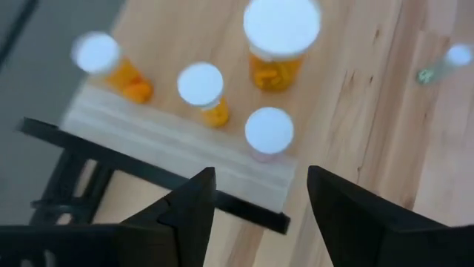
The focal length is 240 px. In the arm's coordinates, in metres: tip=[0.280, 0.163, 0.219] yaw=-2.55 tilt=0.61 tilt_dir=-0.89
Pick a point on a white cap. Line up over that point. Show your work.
White cap: pixel (200, 78)
Going straight down, the gripper lands at: (259, 187)
Gap right in the image ≈ -0.035 m
Gap up in the image ≈ 0.059 m
Image right, in the arm's axes = (cos(yaw), sin(yaw)) = (cos(-2.55), sin(-2.55)) = (-0.830, -0.558)
Image up, in the arm's axes = (-sin(yaw), cos(yaw)) = (0.558, -0.830)
Move = gap right * image right + gap up * image up = -0.035 * (-0.830, -0.558) + 0.059 * (0.558, -0.830) = (0.062, -0.029) m
Target = tip + move = (0.280, 0.163) + (0.062, -0.029) = (0.342, 0.134) m
Length of the move = sqrt(0.062^2 + (-0.029)^2) = 0.068 m
Lined up before the move (within 0.02 m)? 0.068 >= 0.02, so no
